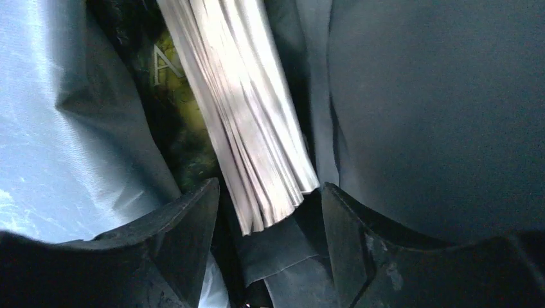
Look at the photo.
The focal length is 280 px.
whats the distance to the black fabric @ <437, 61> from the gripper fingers Approximately 4 inches.
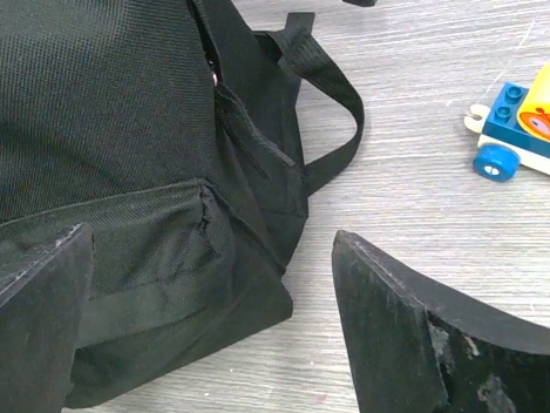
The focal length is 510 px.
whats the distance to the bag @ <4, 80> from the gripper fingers Approximately 3 inches.
